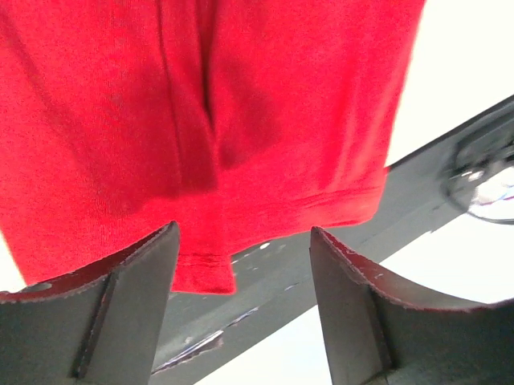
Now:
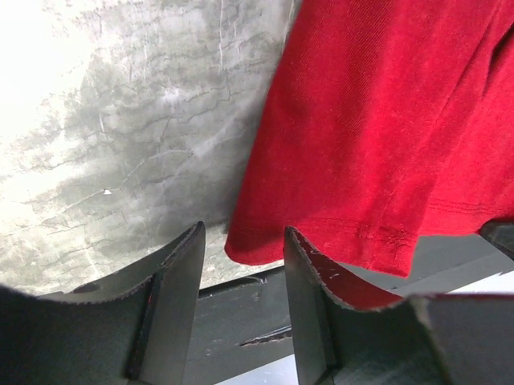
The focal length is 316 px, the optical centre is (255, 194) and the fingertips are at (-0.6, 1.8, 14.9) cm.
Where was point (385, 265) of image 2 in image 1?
[209, 286]
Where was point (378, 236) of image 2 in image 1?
[194, 261]
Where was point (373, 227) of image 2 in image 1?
[186, 256]
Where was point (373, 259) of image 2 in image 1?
[197, 283]
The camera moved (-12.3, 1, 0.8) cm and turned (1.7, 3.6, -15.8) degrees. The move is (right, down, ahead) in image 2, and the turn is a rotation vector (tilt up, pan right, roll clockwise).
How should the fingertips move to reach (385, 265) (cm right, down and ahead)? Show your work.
Match in image 1: (209, 286)
Lens distortion: small
With the camera's turn undone = (209, 286) rotated by (-1.7, -3.6, 15.8) degrees = (163, 278)
Disparity in x = 163 - 385 = -222 px
Pixels from centre = 163 - 255 = -92 px
Depth = (focal length * move right - pixels from centre * move ahead) / disparity = (316 * (-12.3) - (-92) * 0.8) / (-222) = (-3886.8 - (-73.6)) / (-222) = -3813.2 / (-222) = 17.2 cm
Right of the camera = (x - centre x) * depth / focal length = (385 - 255) * 17.2 / 316 = 7.1 cm
Down from the camera = (y - centre y) * depth / focal length = (265 - 194) * 17.2 / 316 = 3.9 cm
From the fingertips = (right, down, depth) - fingertips = (7.1, 3.9, 17.2) - (-0.6, 1.8, 14.9) = (7.7, 2.1, 2.3) cm
If I closed now, would that point be between the fingertips? no
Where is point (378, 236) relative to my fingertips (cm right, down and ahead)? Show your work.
Match in image 1: (194, 261)
Lens distortion: small
With the camera's turn undone = (194, 261) rotated by (-1.7, -3.6, 15.8) degrees = (155, 250)
Disparity in x = 155 - 378 = -223 px
Pixels from centre = 155 - 255 = -100 px
Depth = (focal length * move right - pixels from centre * move ahead) / disparity = (316 * (-12.3) - (-100) * 0.8) / (-223) = (-3886.8 - (-80)) / (-223) = -3806.8 / (-223) = 17.1 cm
Right of the camera = (x - centre x) * depth / focal length = (378 - 255) * 17.1 / 316 = 6.7 cm
Down from the camera = (y - centre y) * depth / focal length = (236 - 194) * 17.1 / 316 = 2.3 cm
From the fingertips = (right, down, depth) - fingertips = (6.7, 2.3, 17.1) - (-0.6, 1.8, 14.9) = (7.3, 0.5, 2.2) cm
If I closed now, would that point be between the fingertips? no
